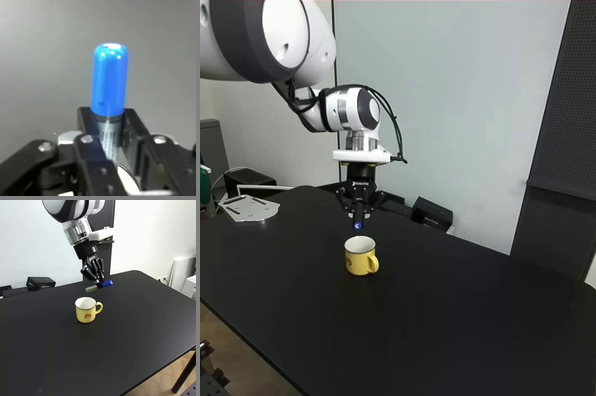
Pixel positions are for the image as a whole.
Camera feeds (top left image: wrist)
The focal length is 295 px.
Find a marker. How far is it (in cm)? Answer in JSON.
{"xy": [109, 81], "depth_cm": 15.4}
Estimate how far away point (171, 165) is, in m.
0.103
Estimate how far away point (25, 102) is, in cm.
35.8
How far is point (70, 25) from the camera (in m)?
0.372
